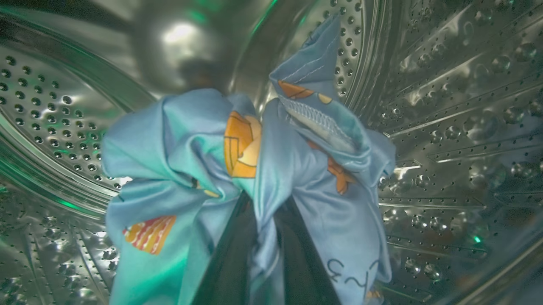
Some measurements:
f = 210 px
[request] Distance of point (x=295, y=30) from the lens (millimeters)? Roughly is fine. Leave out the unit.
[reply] 235
